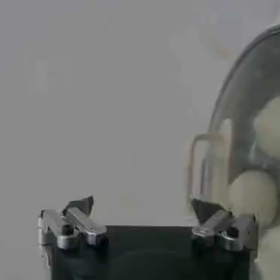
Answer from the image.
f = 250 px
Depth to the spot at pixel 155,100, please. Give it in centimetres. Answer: 60
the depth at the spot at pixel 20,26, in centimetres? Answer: 58
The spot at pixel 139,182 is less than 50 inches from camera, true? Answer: Yep
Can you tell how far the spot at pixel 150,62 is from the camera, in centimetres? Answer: 60
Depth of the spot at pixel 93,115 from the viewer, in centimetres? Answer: 59
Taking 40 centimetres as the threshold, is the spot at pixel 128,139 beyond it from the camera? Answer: Yep
